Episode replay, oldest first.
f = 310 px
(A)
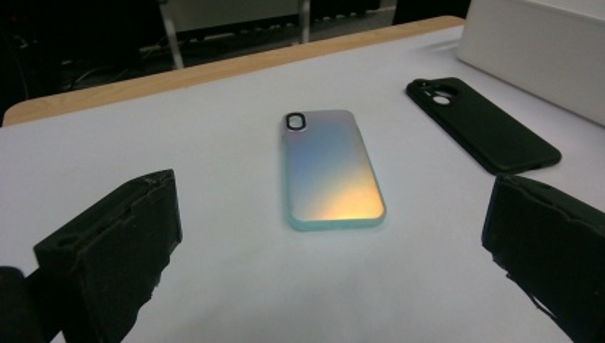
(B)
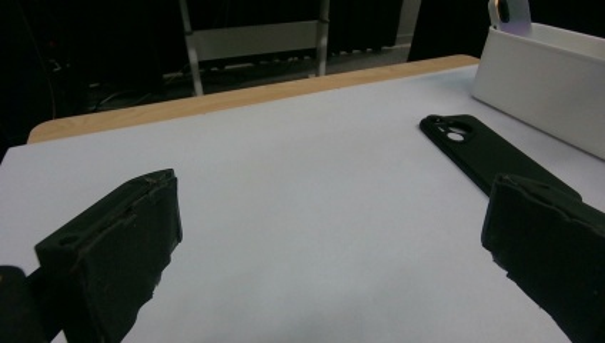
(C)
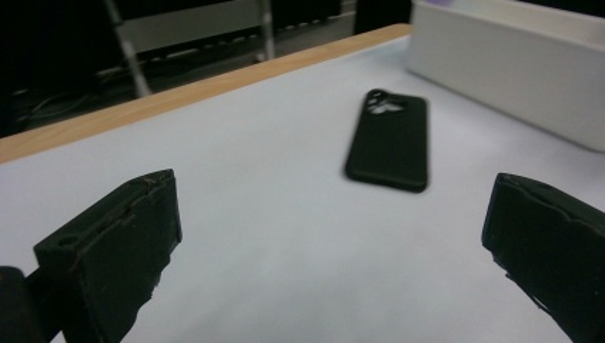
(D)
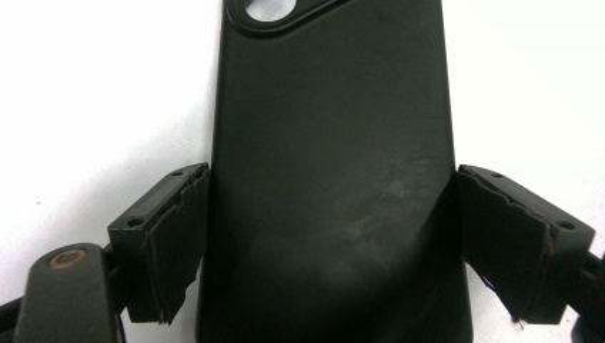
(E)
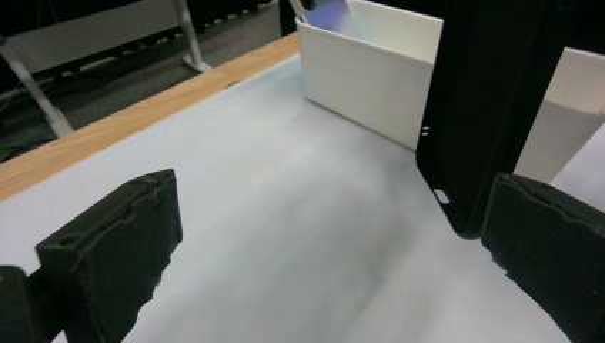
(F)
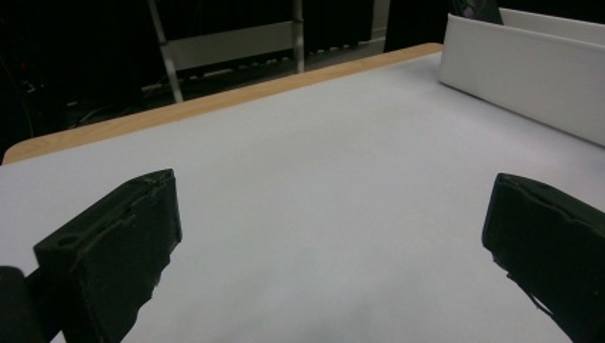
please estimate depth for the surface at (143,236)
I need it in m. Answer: 0.070 m
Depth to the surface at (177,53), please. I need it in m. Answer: 1.576 m
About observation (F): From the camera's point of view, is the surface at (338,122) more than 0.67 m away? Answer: no
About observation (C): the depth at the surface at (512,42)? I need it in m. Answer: 0.326 m
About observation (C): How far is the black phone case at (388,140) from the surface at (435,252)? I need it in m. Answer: 0.126 m
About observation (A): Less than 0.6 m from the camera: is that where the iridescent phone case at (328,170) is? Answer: yes
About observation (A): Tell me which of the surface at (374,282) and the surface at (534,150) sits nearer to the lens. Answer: the surface at (374,282)
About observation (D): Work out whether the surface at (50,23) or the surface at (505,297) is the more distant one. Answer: the surface at (50,23)
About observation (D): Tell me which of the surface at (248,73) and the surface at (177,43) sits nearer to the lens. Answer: the surface at (248,73)
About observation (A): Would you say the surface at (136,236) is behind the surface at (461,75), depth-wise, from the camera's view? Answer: no
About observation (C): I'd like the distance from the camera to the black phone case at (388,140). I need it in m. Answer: 0.317 m
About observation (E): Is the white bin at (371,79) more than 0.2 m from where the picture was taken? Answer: yes
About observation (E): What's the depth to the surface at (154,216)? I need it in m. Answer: 0.076 m
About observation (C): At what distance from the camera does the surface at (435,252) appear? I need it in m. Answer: 0.232 m
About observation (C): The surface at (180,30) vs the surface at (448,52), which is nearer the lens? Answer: the surface at (448,52)
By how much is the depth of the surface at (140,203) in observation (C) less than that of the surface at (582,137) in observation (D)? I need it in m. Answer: 0.035 m
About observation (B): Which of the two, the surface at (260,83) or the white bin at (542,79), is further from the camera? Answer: the surface at (260,83)
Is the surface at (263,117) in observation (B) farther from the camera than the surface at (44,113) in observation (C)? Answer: no
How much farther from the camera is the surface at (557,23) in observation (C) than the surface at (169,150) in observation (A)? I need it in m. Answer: 0.072 m
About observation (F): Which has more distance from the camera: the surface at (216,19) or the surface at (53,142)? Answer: the surface at (216,19)
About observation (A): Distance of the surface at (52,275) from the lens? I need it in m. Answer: 0.054 m
